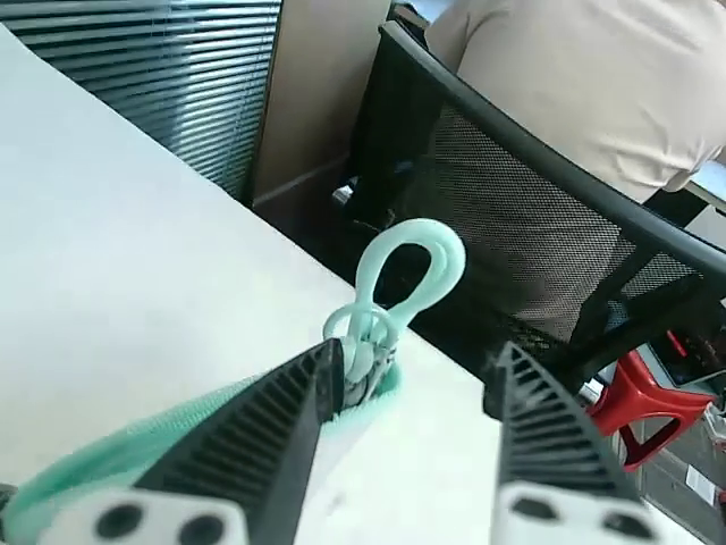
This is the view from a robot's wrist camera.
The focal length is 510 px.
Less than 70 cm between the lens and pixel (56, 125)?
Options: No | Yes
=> Yes
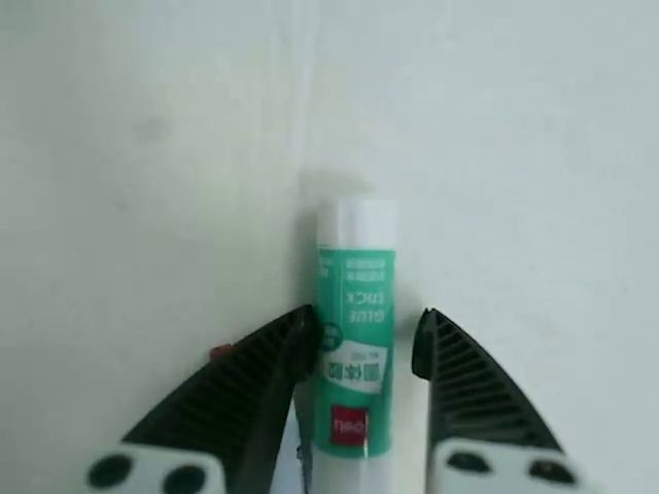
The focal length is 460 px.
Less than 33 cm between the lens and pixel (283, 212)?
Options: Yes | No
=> Yes
